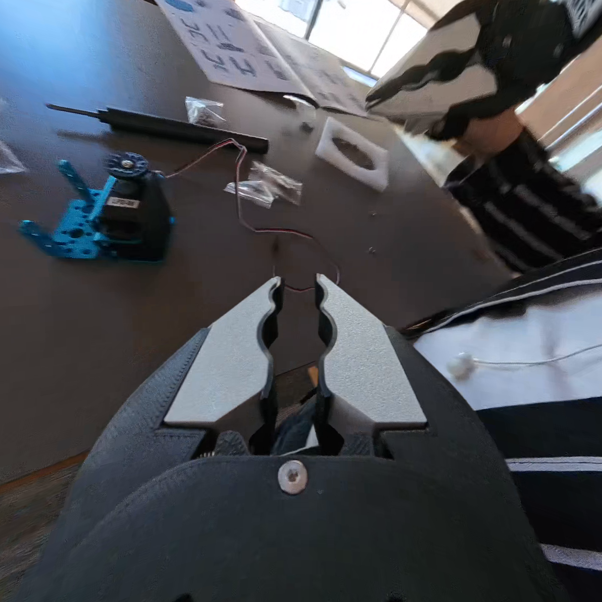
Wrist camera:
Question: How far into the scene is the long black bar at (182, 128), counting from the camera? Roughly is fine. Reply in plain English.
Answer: Maybe 25cm.

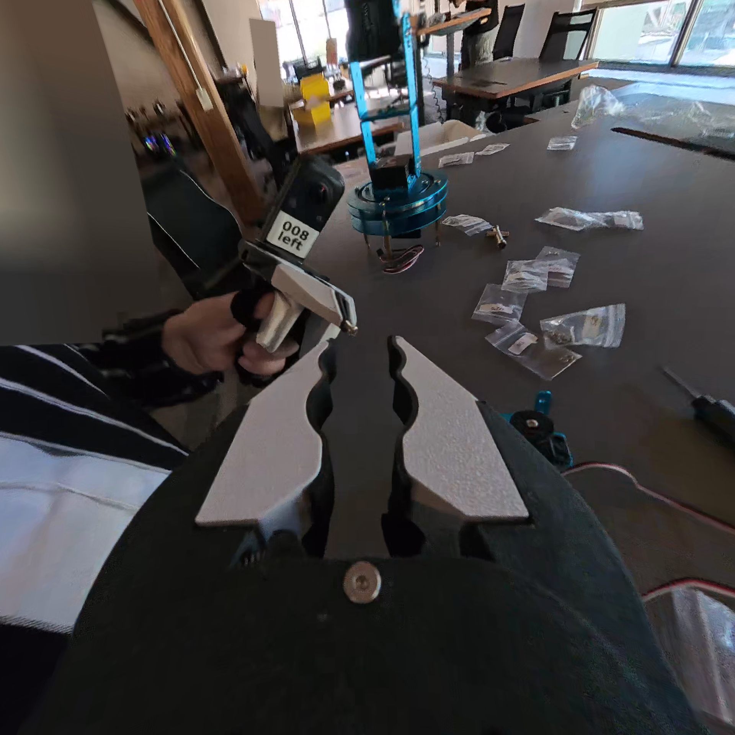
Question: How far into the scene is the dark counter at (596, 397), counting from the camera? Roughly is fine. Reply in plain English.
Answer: Maybe 22cm.

